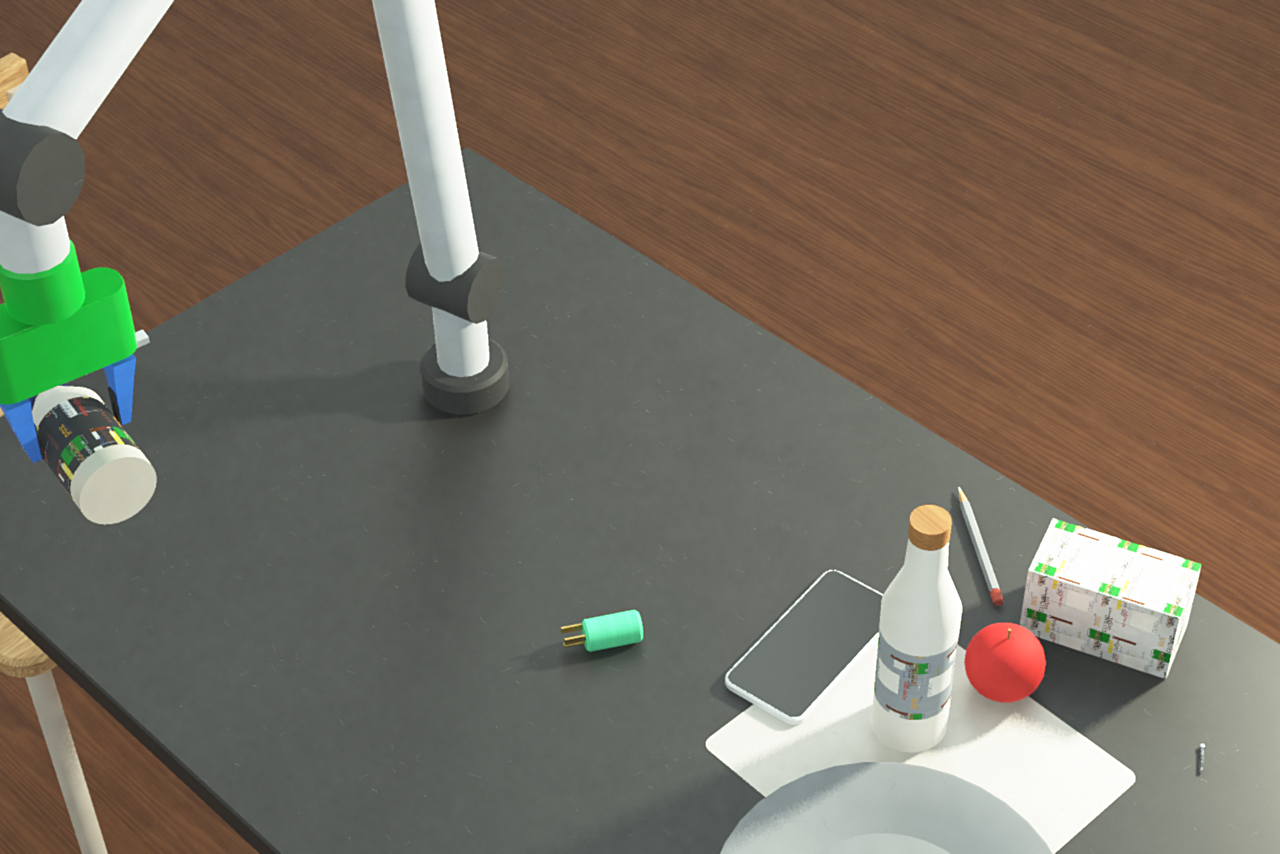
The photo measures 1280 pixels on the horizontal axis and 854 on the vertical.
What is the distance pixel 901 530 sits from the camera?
6.206 ft

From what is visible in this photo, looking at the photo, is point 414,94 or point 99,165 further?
point 99,165

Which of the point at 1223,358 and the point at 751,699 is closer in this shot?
the point at 751,699

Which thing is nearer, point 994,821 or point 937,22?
point 994,821

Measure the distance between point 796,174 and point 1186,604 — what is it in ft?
6.748

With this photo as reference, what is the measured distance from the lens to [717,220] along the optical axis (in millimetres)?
3617

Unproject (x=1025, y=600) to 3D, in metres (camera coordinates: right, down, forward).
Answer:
(0.314, 0.141, 1.778)

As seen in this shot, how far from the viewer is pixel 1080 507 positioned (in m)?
3.121

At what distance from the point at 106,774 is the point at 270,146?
1.358m

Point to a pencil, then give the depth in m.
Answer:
[980,550], 1.861 m

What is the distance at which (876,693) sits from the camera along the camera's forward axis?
5.578 ft

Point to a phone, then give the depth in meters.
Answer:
[809,648], 1.784 meters

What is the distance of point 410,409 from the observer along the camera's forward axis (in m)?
2.014

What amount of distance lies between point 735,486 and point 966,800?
0.394 metres

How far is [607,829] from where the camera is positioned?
1.667 metres

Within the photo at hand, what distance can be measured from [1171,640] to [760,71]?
7.709 ft

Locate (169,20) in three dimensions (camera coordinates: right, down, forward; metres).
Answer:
(-0.879, -0.760, 4.083)

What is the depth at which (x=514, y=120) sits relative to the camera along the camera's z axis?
3833 mm

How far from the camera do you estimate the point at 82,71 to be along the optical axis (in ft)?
4.555
